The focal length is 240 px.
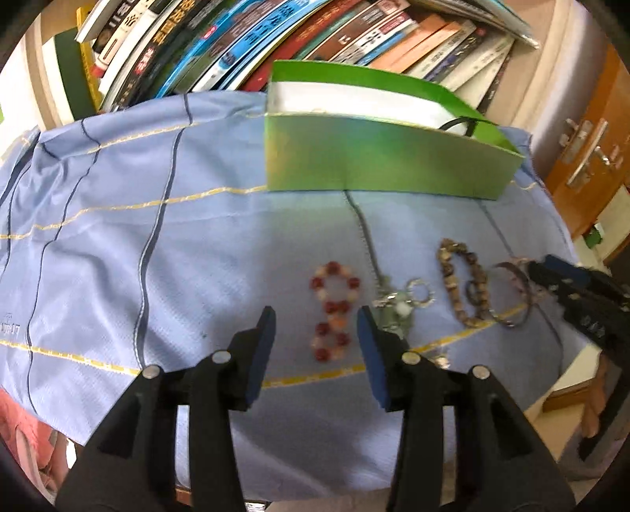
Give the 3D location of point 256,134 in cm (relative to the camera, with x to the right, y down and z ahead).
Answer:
(-7.0, -13.9, 25.9)

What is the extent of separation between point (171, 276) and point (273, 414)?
11.1cm

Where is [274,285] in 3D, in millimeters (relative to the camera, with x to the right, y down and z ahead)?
(-26, 22, 155)

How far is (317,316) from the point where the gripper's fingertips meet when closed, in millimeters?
18

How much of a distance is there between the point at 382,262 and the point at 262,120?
0.793 ft

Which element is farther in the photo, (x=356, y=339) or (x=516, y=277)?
(x=516, y=277)

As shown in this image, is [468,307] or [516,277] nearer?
[468,307]

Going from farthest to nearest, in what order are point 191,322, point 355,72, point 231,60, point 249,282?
point 355,72, point 231,60, point 249,282, point 191,322

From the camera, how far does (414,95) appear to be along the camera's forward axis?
307mm

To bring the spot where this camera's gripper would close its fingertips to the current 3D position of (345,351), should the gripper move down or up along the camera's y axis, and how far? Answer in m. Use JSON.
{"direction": "down", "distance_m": 0.026}

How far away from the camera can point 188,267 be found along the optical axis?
15.3 cm

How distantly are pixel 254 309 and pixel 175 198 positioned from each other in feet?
0.435

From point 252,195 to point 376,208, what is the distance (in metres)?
0.107

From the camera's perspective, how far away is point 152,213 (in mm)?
180

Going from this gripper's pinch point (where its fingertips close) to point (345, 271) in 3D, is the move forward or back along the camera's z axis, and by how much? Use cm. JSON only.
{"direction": "forward", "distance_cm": 3.6}

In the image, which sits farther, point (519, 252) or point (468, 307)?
point (519, 252)

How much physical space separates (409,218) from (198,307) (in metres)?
0.182

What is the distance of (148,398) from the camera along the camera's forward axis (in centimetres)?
5.0

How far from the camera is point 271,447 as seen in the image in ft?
0.323

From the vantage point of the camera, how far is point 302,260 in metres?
0.168

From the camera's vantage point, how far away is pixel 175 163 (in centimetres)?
21.8

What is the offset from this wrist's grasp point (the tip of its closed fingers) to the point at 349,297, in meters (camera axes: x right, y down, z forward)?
(0.023, -0.004, 0.026)

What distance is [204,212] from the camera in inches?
7.30

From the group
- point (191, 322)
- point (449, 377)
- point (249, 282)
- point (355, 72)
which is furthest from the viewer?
point (355, 72)

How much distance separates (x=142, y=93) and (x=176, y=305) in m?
0.310

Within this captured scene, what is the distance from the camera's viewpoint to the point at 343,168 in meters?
0.189

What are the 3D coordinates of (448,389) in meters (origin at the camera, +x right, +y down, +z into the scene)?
(0.044, 0.045, 0.061)
